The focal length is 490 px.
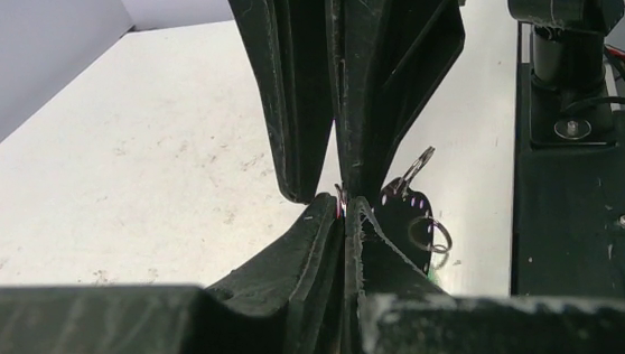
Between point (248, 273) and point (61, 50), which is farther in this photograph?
point (61, 50)

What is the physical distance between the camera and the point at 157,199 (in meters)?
0.52

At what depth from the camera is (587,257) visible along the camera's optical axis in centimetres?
32.4

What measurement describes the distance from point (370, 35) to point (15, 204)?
1.935 ft

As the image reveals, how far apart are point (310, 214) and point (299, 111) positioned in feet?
0.16

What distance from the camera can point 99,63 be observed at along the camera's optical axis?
86.0 cm

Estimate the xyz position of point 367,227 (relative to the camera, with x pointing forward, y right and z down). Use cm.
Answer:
(11.1, 1.3, 1.1)

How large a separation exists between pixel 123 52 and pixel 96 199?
0.40m

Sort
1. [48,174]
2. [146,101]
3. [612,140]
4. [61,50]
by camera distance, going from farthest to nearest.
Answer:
1. [61,50]
2. [146,101]
3. [48,174]
4. [612,140]

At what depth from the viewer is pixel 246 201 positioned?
47.8 centimetres

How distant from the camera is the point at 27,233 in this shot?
0.55 m

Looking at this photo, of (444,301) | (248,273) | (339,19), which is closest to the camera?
(444,301)

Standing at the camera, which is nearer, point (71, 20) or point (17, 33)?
point (17, 33)

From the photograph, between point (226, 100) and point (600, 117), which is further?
point (226, 100)

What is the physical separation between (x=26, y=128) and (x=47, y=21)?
0.651 ft

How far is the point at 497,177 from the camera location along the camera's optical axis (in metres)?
0.40

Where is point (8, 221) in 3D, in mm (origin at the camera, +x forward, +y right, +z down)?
(575, -337, 48)

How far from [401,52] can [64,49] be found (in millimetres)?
848

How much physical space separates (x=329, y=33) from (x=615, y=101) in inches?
14.73

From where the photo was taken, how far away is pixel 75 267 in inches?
19.05

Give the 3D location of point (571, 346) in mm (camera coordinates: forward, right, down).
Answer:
(30, 17, 11)

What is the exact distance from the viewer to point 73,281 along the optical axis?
469 millimetres

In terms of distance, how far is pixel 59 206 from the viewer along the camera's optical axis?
56.7 cm
